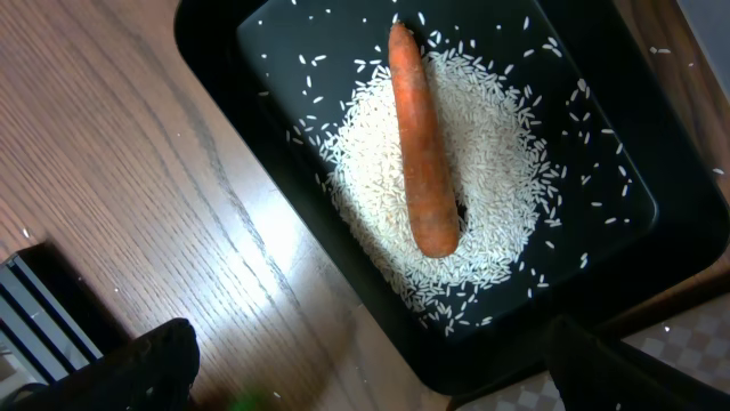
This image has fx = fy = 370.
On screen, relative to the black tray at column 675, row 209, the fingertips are lower.
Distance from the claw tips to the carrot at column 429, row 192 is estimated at 13 cm.
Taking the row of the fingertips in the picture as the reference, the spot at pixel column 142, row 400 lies below it.
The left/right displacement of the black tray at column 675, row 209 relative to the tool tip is 18 cm to the right.
